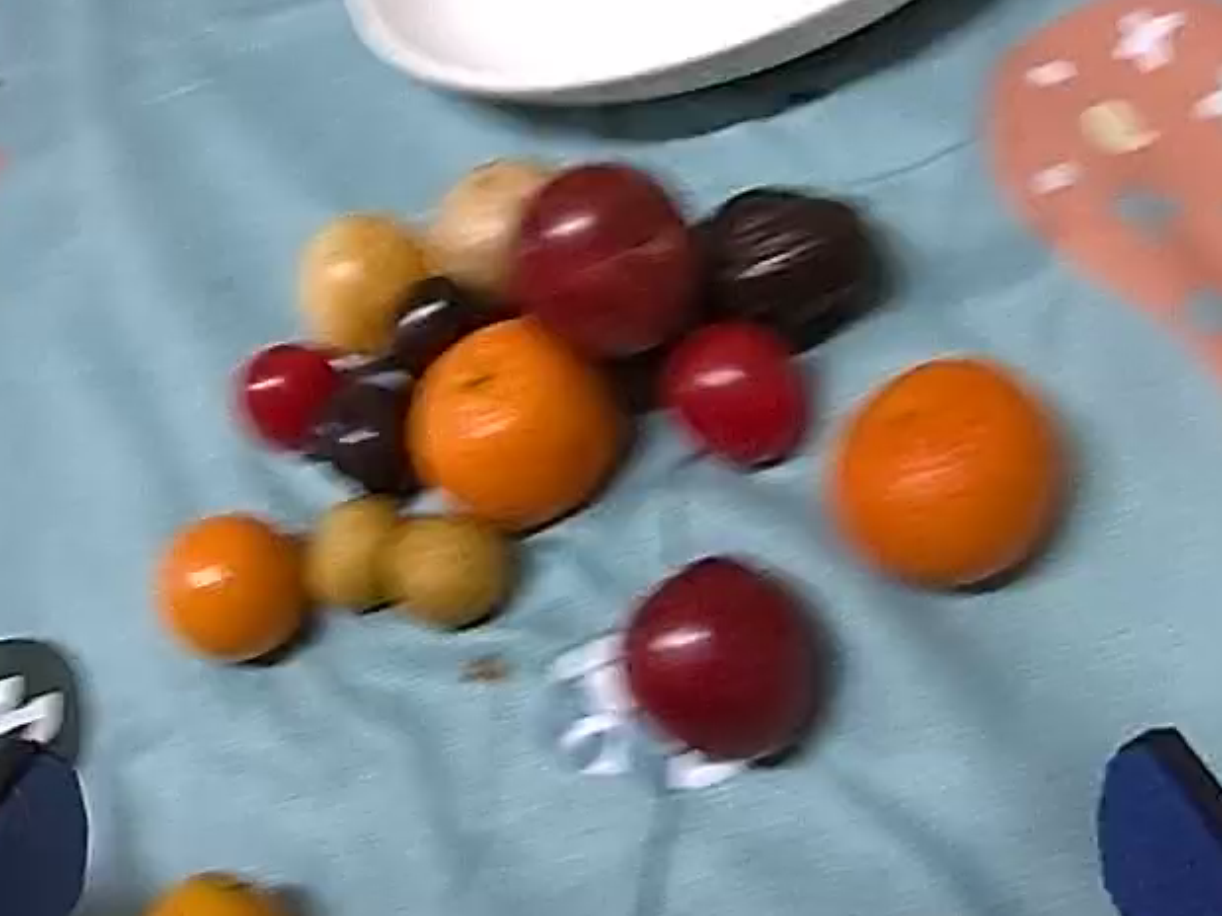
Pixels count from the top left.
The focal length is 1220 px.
Q: Any idea how wide the red fruit at (719, 648) is? Give it in centimeters. Just the number.
A: 3.6
Q: Give me the depth of the red fruit at (719, 648). Give it in centimeters. Just the number.
A: 21.7
